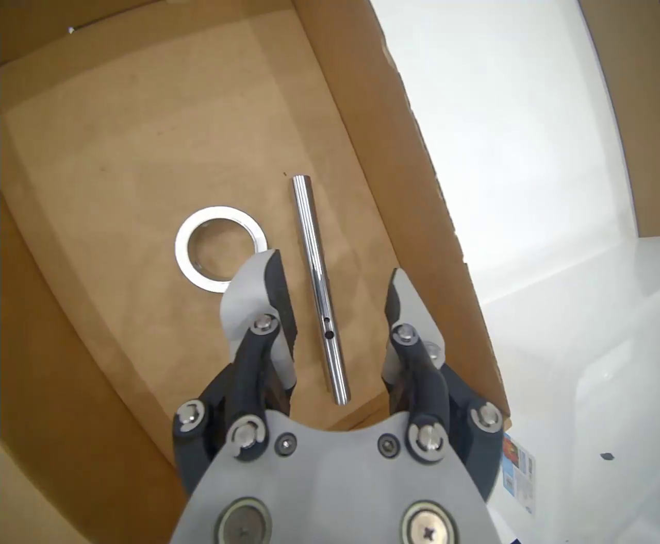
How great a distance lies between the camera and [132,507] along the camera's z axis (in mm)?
119

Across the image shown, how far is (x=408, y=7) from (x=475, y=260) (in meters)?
0.205

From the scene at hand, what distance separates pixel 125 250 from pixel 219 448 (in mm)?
134

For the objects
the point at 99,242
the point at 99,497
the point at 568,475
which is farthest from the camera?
the point at 568,475

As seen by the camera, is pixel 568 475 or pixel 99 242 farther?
pixel 568 475

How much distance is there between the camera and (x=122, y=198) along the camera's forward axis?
0.460 feet

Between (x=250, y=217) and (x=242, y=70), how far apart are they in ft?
0.296

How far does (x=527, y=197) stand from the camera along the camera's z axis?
0.216 metres

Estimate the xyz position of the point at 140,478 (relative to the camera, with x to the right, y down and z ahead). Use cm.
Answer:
(-10.8, 12.1, 13.4)

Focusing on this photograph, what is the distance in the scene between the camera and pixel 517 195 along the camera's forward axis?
8.40 inches

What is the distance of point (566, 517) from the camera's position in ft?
0.531

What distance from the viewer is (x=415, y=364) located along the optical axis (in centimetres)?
8.0

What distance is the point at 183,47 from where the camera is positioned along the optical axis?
137 mm

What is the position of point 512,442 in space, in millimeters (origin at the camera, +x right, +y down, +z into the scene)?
(126, 113, 155)

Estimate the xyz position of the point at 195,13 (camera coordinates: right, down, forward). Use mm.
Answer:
(-77, -157, 136)

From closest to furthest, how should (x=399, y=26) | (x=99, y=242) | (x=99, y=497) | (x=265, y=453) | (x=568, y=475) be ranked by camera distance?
1. (x=265, y=453)
2. (x=99, y=497)
3. (x=99, y=242)
4. (x=399, y=26)
5. (x=568, y=475)

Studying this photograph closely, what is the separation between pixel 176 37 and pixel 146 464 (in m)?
0.261

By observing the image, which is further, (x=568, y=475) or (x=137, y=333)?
(x=568, y=475)

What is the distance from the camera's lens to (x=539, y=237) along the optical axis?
0.224 meters

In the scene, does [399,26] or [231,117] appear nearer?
[231,117]

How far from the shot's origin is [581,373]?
0.856 ft

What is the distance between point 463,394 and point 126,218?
0.618ft

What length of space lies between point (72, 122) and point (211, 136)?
0.256 feet
